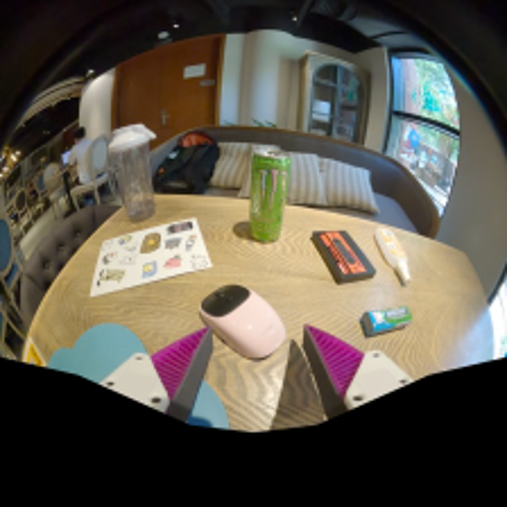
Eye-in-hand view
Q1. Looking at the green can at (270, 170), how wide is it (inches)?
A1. 2.0

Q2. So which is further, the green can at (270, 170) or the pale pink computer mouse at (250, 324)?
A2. green can

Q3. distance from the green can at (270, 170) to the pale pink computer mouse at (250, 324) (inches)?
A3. 7.9

